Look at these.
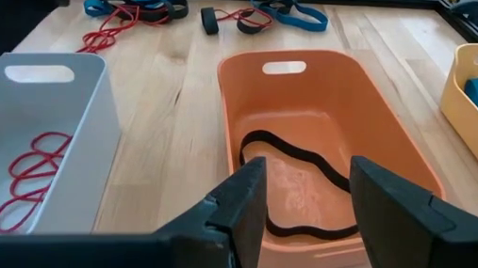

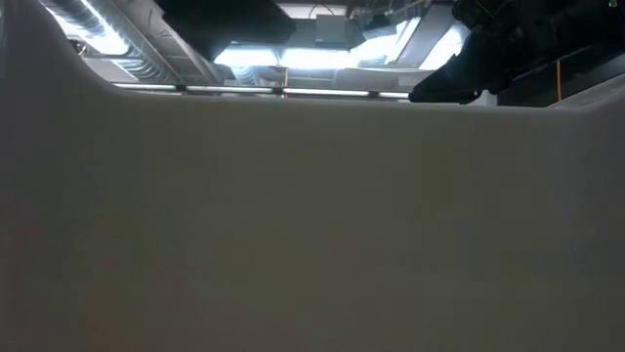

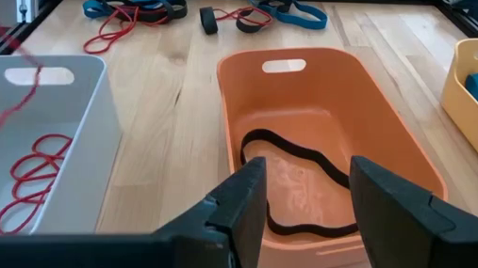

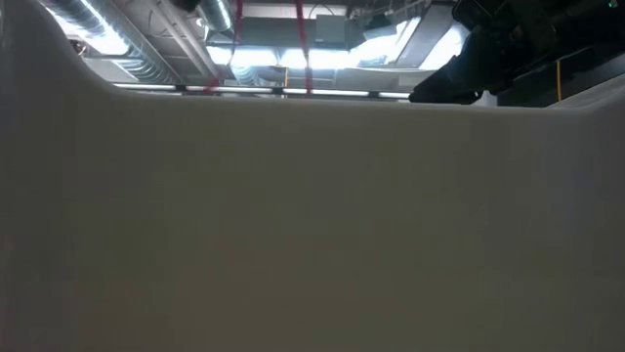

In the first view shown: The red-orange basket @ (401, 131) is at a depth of 24.8 centimeters.
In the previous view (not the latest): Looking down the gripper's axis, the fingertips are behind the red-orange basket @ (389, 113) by 15.1 centimeters.
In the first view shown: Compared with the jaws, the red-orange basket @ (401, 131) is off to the right.
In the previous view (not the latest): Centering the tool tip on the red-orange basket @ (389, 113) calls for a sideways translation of 8.6 centimeters to the right.
